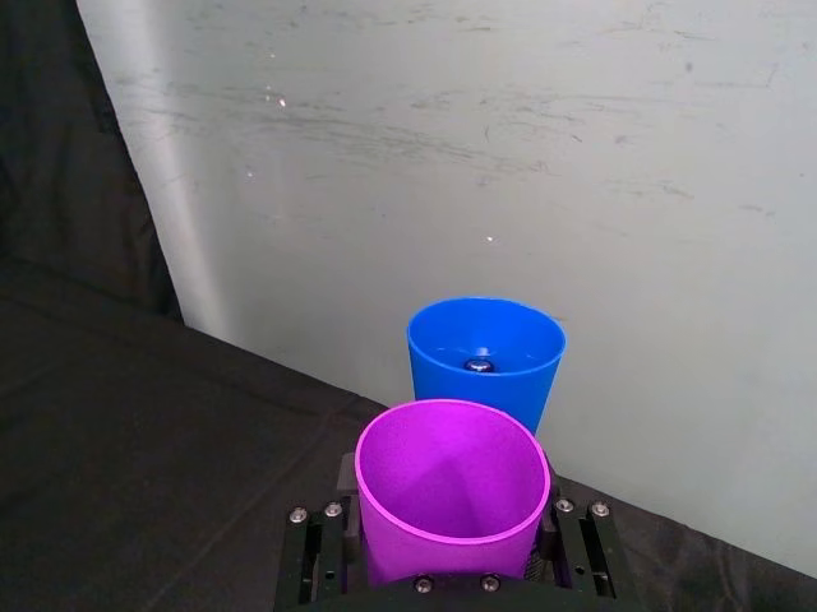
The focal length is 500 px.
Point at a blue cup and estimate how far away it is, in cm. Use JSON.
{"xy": [489, 351], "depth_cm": 22.8}
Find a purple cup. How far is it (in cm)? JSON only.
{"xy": [452, 474], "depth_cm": 16.1}
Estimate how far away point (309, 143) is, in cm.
70.6
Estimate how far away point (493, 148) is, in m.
0.580
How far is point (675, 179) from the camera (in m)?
0.502
